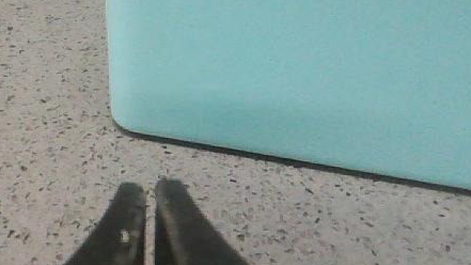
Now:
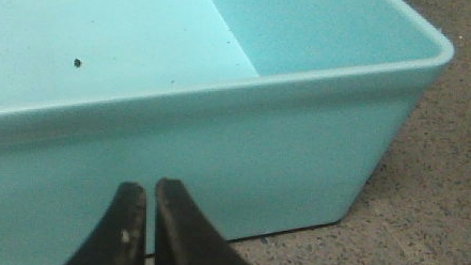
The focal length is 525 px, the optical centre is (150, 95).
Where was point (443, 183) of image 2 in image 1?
out of view
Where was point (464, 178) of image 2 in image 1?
out of view
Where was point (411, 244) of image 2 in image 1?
out of view
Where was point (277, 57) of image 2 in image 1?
out of view
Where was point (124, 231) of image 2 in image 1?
on the gripper
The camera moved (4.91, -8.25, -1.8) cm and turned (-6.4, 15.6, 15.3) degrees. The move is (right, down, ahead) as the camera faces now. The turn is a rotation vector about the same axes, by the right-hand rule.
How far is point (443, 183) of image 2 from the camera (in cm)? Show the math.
Match in image 1: out of view, so can't triangulate
Estimated depth ≈ 27.6 cm
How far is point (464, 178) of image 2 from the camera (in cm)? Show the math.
Match in image 1: out of view, so can't triangulate
Estimated depth ≈ 27.9 cm
